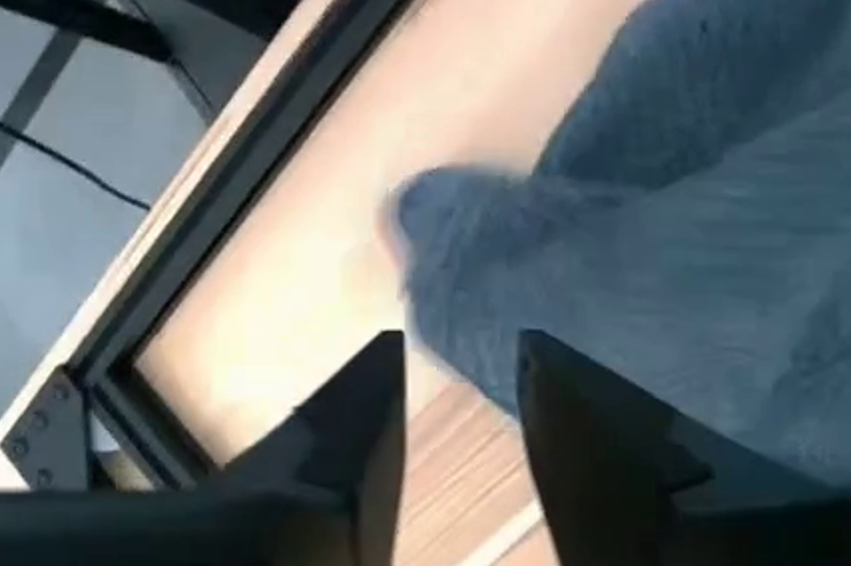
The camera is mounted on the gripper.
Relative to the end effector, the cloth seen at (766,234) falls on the right.
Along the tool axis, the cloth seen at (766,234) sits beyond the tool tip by 12.6 centimeters.
